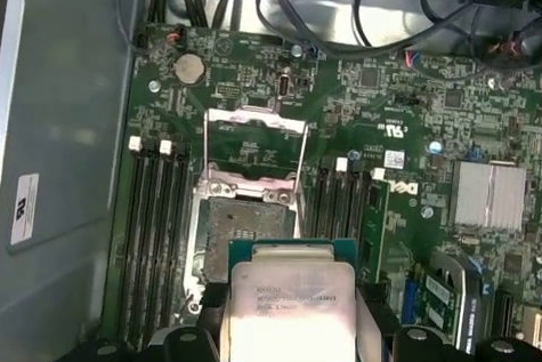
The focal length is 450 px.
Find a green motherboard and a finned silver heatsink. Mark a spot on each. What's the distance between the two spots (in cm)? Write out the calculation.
Green motherboard: at (389, 155), depth ≈ 30.7 cm
Finned silver heatsink: at (488, 196), depth ≈ 29.4 cm
Gap in the image plane ≈ 6.7 cm
Depth gap = 30.7 − 29.4 = 1.3 cm
Total distance = √(gap in the image plane² + depth gap²) = √(6.7² + 1.3²) = 6.8 cm
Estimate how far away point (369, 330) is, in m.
0.130
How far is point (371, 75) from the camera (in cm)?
30.9
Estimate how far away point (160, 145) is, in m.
0.298
